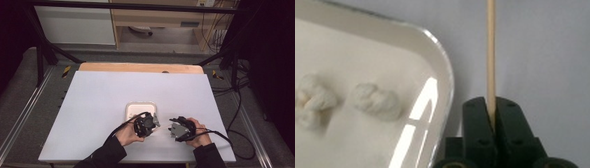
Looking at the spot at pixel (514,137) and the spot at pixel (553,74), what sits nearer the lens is the spot at pixel (514,137).
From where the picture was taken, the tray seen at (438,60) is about 13.7 cm away.
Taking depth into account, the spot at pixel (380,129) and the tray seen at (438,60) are 4.5 cm apart.
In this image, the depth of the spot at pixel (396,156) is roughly 14.1 cm.
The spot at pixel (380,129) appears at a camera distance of 14.4 cm.
